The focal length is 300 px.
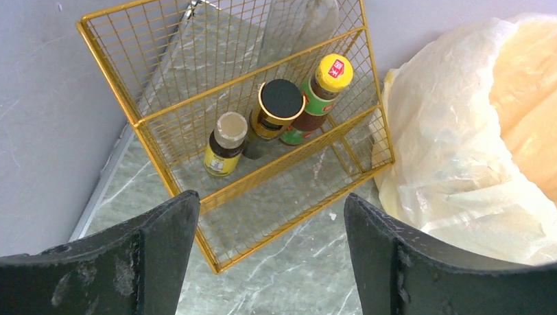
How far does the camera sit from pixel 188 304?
1.293 ft

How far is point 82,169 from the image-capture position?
1.247 feet

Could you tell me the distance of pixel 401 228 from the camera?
3.78 inches

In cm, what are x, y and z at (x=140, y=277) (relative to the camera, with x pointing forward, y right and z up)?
(8.9, -4.2, -3.6)

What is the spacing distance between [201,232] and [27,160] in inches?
8.54

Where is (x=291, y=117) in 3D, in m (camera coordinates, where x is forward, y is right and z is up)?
(0.265, 0.011, 0.035)

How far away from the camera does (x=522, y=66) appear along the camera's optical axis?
15.07 inches

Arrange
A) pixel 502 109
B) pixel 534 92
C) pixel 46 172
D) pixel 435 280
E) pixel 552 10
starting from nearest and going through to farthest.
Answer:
pixel 435 280 → pixel 46 172 → pixel 552 10 → pixel 534 92 → pixel 502 109

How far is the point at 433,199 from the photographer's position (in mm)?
323

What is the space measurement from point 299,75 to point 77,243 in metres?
0.286

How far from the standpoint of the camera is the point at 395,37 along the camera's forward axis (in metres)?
0.465

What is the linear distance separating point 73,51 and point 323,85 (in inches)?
9.41

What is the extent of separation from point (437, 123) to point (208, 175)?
307 mm

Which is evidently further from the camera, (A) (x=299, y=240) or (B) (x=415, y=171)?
(A) (x=299, y=240)

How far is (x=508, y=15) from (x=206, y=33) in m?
0.434

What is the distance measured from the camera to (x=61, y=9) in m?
0.250

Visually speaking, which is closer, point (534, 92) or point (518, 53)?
point (518, 53)

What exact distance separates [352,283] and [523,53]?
1.262 ft

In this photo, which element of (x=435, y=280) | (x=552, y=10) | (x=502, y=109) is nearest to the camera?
(x=435, y=280)

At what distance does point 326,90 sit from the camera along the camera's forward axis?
27.5 centimetres

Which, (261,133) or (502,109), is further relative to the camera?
(502,109)

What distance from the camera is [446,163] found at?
0.284m

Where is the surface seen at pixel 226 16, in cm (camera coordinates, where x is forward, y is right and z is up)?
(51.3, -8.9, 24.2)
